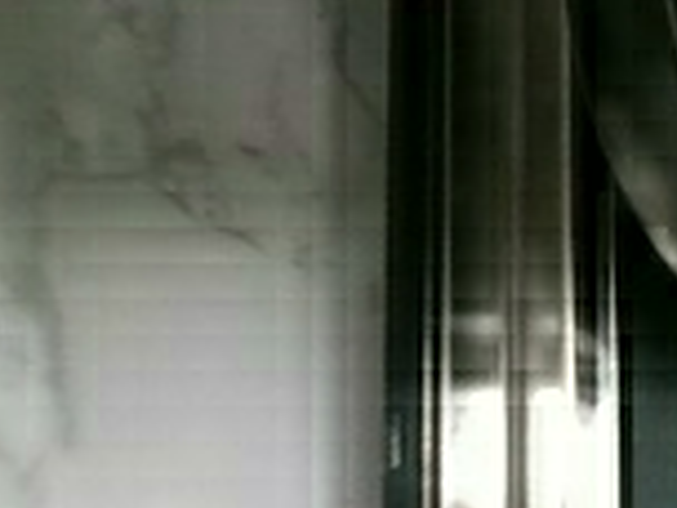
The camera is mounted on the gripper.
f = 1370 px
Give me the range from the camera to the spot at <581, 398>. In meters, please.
0.232 meters
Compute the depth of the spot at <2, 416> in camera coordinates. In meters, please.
0.236 meters
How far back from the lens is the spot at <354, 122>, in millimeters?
266 millimeters
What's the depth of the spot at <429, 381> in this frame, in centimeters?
23.6 centimeters
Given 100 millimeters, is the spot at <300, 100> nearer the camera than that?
no
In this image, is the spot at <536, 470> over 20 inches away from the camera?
no
